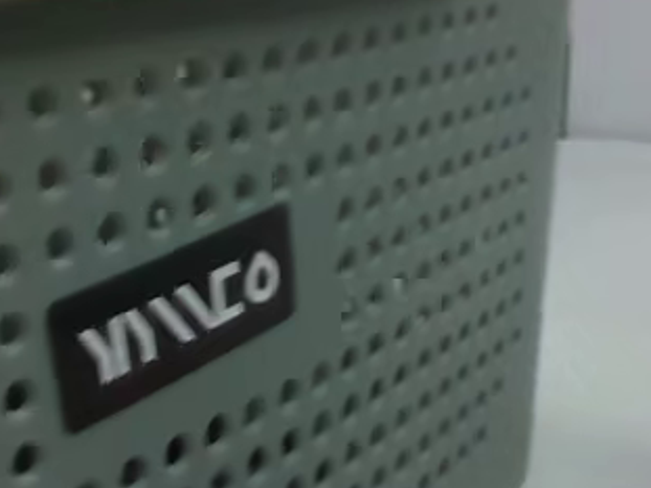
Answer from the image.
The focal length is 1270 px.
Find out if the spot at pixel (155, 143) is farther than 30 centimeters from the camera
No

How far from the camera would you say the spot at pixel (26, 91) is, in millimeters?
179

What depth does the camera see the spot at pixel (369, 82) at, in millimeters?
246

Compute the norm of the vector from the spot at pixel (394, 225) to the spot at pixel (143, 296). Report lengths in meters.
0.074

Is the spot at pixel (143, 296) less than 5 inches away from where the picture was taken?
No

